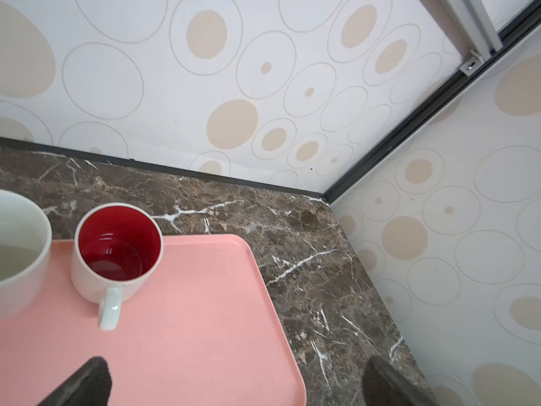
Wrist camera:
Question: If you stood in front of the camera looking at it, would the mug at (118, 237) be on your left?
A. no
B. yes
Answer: A

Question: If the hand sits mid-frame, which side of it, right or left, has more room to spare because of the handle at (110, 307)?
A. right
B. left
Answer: A

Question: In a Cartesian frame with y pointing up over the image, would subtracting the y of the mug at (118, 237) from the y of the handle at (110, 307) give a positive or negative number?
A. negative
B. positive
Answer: A

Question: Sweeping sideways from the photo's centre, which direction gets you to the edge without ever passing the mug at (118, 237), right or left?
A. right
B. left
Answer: A

